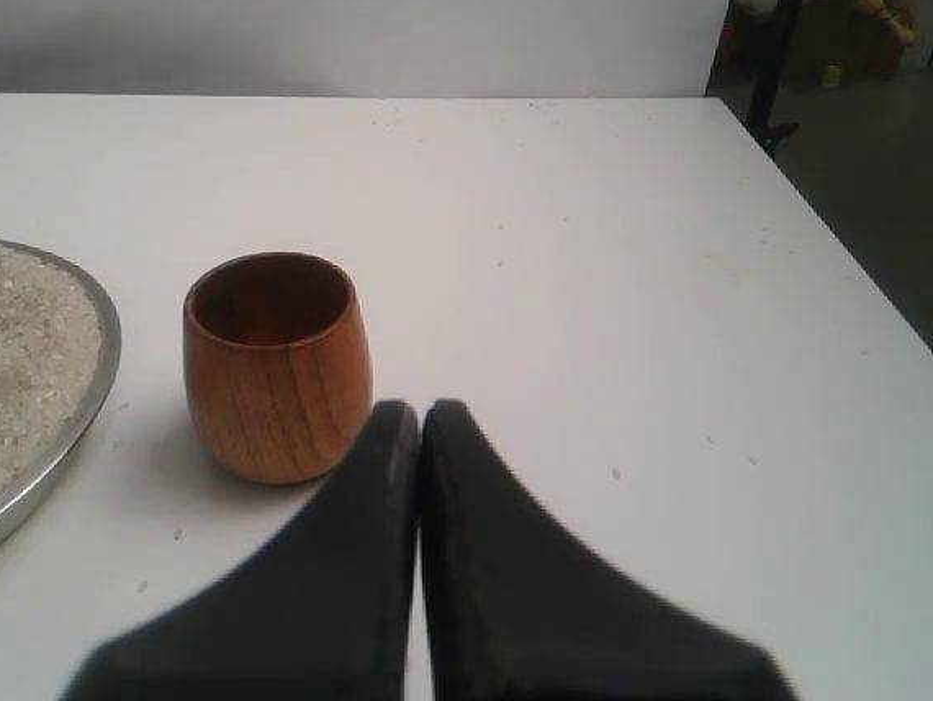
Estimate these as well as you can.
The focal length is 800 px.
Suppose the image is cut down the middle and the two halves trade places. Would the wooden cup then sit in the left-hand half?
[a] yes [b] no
[b] no
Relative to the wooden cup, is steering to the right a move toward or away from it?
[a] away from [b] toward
[a] away from
